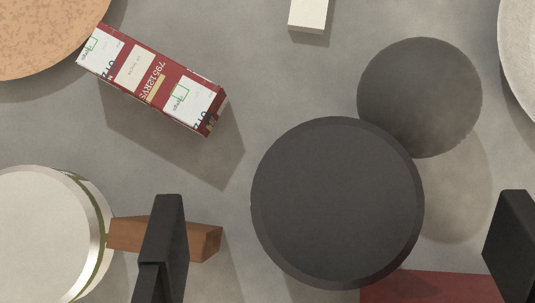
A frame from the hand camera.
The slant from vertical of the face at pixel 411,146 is 26 degrees.
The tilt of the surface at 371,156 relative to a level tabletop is 0 degrees.
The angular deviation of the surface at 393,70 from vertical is 53 degrees.
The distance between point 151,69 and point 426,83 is 0.149 m.
